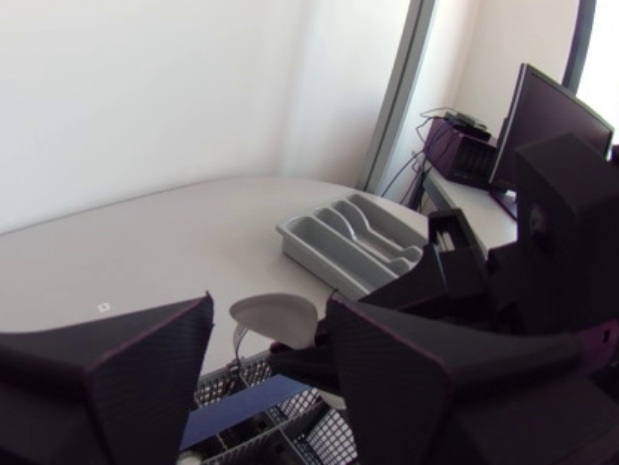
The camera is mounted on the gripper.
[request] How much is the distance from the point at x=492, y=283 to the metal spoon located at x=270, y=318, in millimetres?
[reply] 84 millimetres
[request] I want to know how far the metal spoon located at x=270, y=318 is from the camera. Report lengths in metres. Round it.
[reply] 0.12 metres
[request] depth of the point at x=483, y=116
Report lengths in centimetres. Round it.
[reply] 177 centimetres
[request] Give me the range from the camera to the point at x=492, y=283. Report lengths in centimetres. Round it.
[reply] 11 centimetres
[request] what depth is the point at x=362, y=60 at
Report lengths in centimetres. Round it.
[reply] 101 centimetres
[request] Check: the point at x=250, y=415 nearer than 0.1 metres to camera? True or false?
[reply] false
